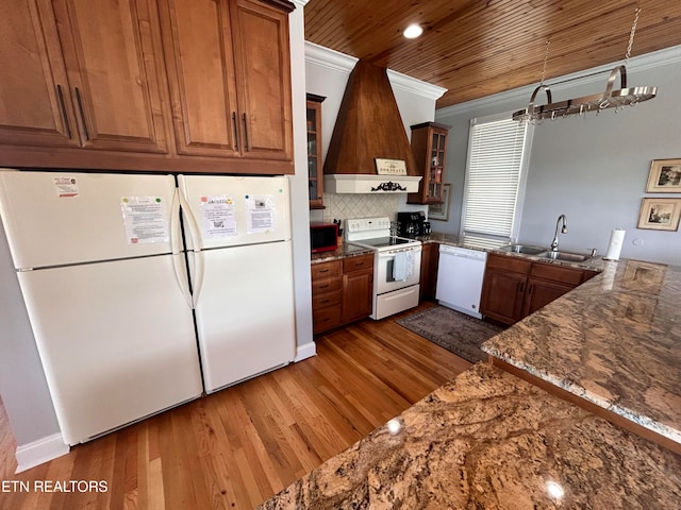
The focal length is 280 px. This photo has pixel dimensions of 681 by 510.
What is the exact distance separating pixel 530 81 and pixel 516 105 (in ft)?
1.10

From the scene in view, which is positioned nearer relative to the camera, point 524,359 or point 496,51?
point 524,359

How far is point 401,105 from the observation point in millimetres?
3680

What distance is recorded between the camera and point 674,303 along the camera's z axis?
62.1 inches

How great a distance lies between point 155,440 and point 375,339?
194 centimetres

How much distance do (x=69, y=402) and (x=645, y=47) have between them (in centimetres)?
518

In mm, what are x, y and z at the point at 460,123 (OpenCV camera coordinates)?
(1847, -2028, 4344)

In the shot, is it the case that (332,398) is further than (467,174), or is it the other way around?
(467,174)

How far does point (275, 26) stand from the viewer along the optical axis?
1.91 m

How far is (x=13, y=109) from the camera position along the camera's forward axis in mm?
1313

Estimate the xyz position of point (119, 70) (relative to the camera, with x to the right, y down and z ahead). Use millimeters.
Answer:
(-1173, -981, 1495)

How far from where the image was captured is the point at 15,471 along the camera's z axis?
156 cm

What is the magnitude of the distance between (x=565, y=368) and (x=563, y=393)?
0.29 ft

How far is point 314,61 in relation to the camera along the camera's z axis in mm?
2906

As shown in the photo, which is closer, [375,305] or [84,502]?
[84,502]

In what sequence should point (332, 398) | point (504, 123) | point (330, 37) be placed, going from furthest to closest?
point (504, 123) > point (330, 37) > point (332, 398)

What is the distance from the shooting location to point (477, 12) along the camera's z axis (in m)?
2.11

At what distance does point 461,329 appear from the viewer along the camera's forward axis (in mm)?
3123

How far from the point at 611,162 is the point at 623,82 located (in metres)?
1.84

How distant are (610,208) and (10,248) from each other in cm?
486

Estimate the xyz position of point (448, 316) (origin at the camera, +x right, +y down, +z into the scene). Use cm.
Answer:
(132, 75, 345)

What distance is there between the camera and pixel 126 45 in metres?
1.49

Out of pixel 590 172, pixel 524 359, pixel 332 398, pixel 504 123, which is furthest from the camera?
pixel 504 123
